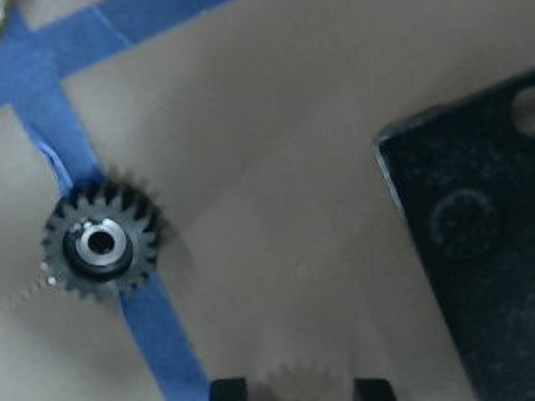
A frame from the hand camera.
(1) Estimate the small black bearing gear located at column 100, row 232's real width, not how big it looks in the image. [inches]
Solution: 0.8
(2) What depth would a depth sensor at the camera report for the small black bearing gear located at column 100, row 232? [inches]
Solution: 5.7
